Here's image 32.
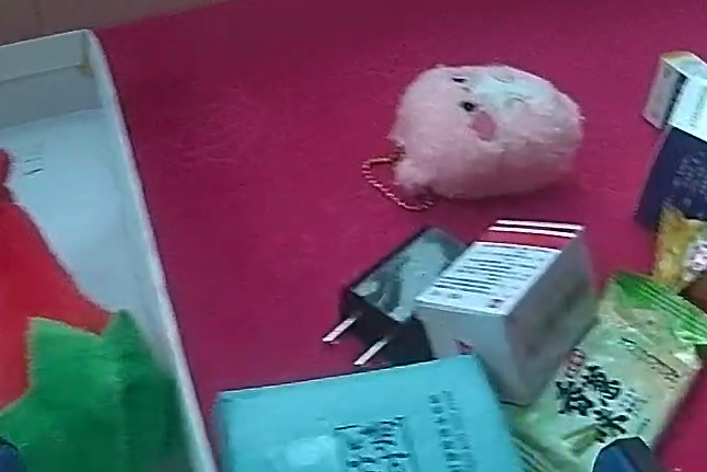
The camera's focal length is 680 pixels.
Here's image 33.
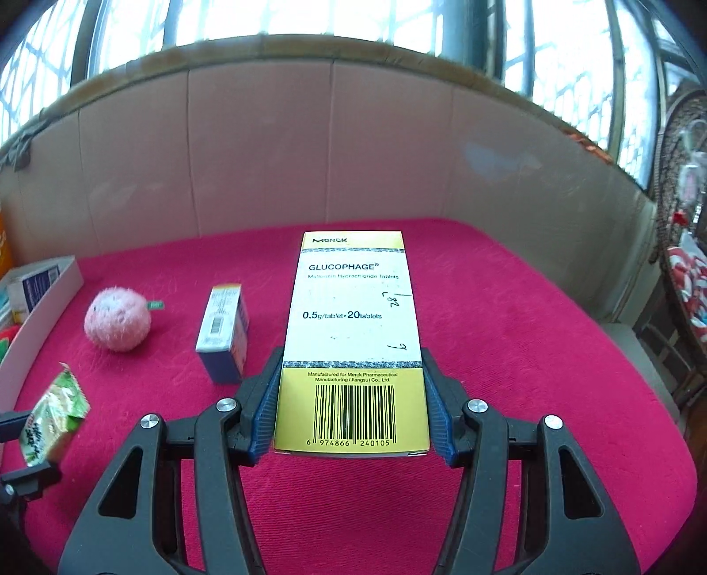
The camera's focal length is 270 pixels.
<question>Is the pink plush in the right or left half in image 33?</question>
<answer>left</answer>
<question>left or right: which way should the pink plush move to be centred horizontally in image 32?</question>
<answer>left</answer>
